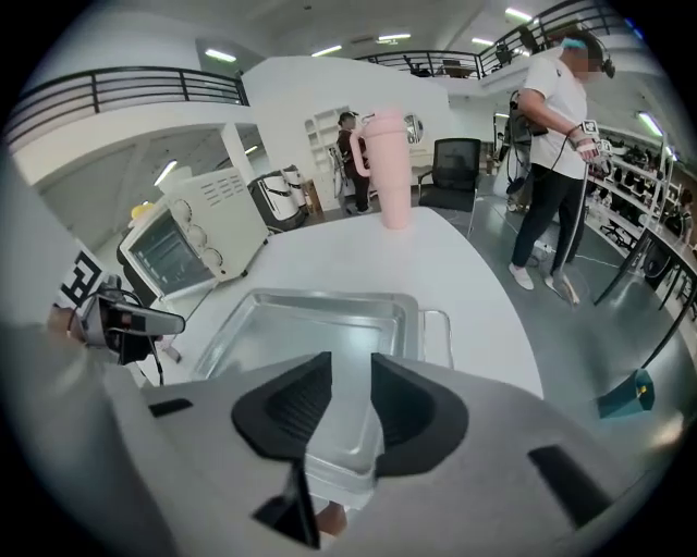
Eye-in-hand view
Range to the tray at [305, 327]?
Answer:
Somewhere near 9.0 inches.
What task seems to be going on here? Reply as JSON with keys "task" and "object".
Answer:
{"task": "handling a tray with a gripper near a toaster oven", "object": "metal tray"}
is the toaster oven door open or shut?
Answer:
shut
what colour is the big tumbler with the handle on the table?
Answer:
light pink
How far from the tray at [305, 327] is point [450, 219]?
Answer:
~86.2 inches
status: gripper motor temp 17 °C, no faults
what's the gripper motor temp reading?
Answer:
17 °C
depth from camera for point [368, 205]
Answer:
Its depth is about 119.3 inches.
